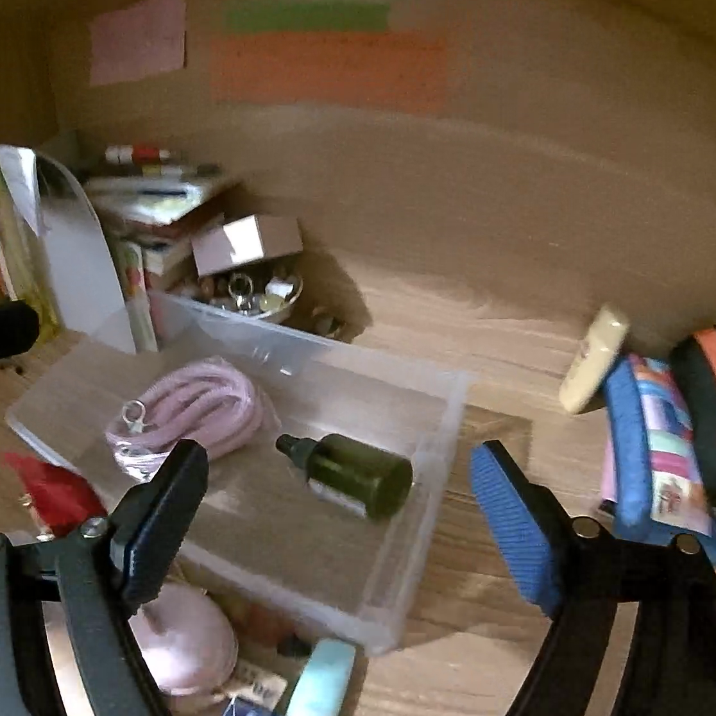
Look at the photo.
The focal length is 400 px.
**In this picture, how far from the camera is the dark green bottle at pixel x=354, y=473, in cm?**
20.5 cm, roughly.

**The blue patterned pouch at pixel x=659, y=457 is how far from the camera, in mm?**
It's roughly 193 mm from the lens.

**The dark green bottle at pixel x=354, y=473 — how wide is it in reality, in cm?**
Roughly 3.9 cm.

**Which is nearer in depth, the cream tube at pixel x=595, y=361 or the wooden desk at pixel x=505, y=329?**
The cream tube is nearer.

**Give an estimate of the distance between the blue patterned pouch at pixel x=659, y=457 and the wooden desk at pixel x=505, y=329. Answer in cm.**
The distance is about 18.7 cm.

